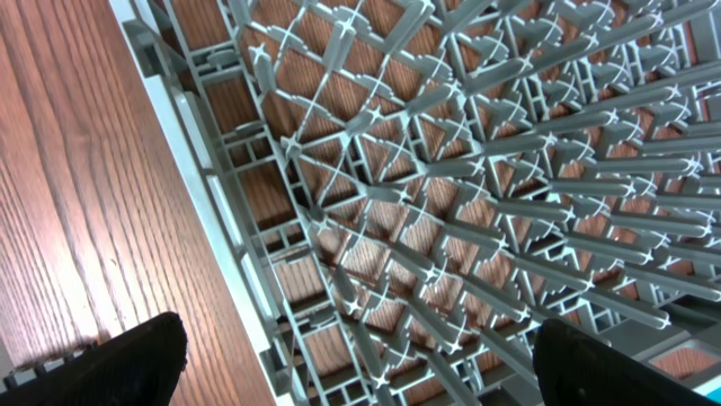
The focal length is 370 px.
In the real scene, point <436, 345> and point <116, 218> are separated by 283 mm, point to point.
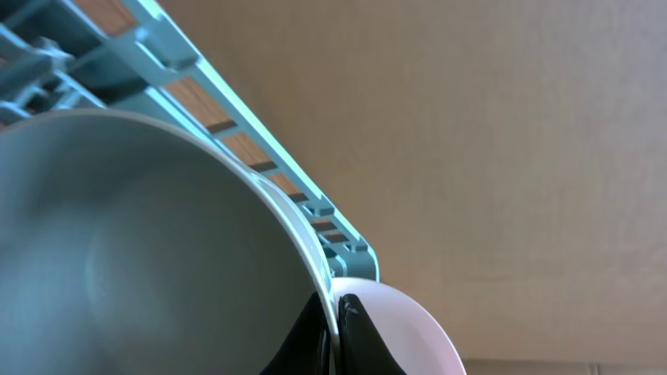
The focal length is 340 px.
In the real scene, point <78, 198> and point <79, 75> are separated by 133 mm, point to point.
